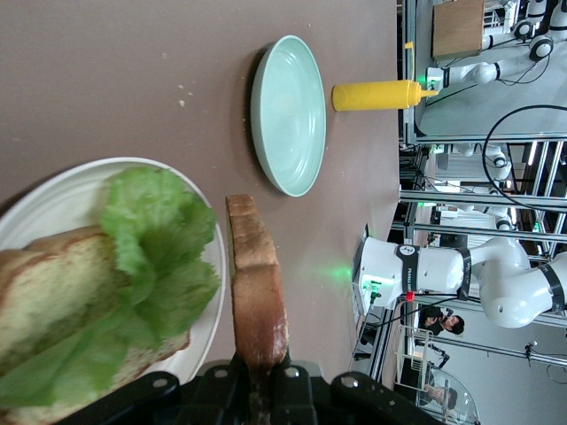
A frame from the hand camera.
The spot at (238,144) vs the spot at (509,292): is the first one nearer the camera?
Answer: Yes.
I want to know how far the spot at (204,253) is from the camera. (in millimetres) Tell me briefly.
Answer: Somewhere near 314 mm.
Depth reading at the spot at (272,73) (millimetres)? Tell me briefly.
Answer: About 421 mm from the camera.
